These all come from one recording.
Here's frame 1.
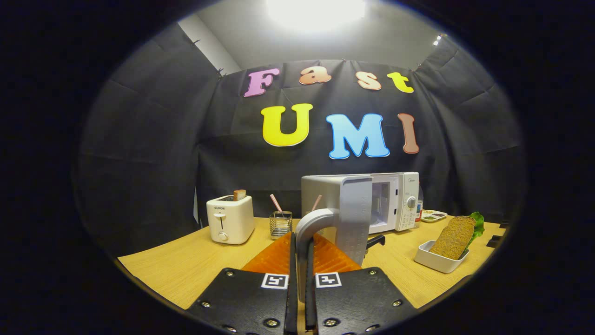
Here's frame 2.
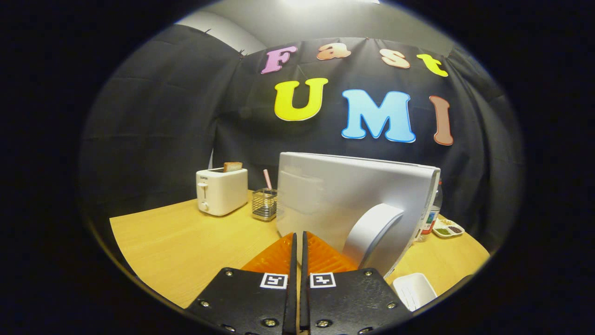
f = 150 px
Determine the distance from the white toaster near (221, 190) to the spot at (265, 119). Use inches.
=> 21.1 inches
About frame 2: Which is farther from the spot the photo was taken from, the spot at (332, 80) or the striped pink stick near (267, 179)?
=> The spot at (332, 80)
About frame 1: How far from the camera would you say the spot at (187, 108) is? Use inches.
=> 26.5 inches
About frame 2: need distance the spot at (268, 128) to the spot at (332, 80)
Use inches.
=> 18.2 inches
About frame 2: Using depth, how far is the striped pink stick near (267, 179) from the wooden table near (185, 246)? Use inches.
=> 15.5 inches
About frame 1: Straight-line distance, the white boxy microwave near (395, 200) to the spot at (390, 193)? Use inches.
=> 1.4 inches
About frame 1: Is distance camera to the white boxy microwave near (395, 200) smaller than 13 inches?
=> No
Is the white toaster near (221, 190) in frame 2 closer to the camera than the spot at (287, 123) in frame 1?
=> Yes
